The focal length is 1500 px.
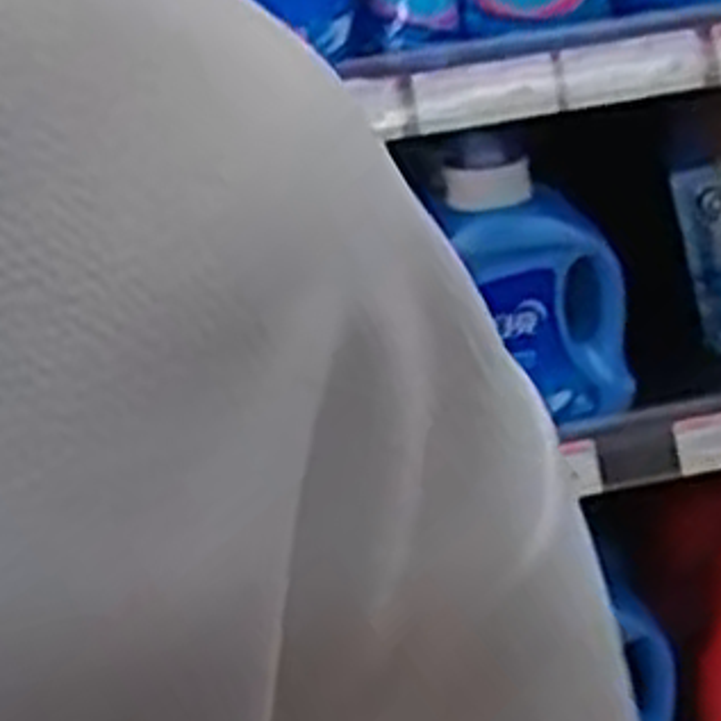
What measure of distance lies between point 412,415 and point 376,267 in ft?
0.092

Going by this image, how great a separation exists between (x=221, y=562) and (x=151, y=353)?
0.110 feet

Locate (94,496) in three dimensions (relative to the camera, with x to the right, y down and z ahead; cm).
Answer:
(-3.6, 1.9, 20.6)

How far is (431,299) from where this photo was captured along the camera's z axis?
23.7 cm

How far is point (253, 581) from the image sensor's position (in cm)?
22.3

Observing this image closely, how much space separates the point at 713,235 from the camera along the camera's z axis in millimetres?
1150

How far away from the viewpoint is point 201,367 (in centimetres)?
20.9

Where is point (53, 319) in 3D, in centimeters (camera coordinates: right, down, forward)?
(-4.1, -0.5, 20.0)

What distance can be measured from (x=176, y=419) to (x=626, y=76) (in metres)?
0.836

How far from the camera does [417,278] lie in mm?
233

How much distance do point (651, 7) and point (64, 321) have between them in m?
0.851

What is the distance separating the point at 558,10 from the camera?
3.174 feet

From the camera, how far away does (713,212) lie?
3.748 ft

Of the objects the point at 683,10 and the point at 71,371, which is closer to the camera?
the point at 71,371

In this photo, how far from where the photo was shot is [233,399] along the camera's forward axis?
0.694 feet

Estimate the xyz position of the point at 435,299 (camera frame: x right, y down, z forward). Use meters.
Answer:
(0.012, -0.010, 0.239)

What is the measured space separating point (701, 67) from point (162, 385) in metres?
0.834

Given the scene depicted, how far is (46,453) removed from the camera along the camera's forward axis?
20.1 cm
